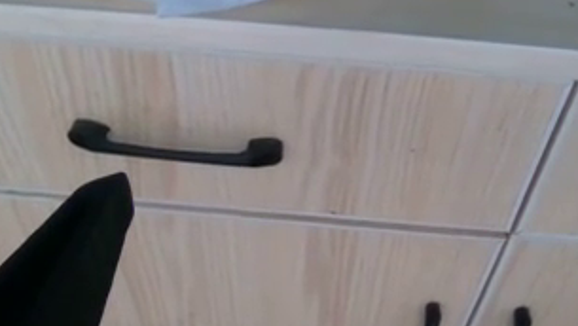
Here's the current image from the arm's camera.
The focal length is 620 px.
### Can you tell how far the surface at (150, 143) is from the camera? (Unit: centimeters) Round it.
40 centimeters

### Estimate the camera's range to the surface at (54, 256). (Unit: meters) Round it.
0.10 meters

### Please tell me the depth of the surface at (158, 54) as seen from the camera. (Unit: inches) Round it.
14 inches

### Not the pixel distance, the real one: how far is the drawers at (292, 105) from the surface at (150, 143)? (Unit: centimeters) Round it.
10 centimeters

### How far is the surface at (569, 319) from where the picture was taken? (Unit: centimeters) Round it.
49 centimeters

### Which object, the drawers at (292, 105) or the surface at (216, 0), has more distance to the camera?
the drawers at (292, 105)

